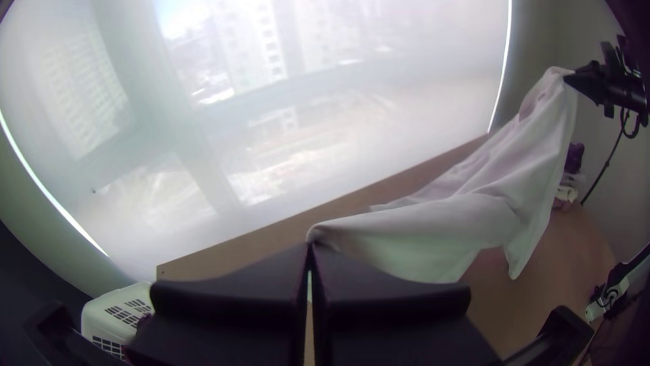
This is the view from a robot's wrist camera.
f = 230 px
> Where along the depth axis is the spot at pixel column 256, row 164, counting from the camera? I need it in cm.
67.2 centimetres
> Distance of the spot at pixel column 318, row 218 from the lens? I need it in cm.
52.0 centimetres
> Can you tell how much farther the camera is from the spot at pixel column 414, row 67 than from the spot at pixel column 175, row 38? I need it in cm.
25.0 centimetres
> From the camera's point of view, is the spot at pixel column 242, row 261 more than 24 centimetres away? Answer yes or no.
Yes
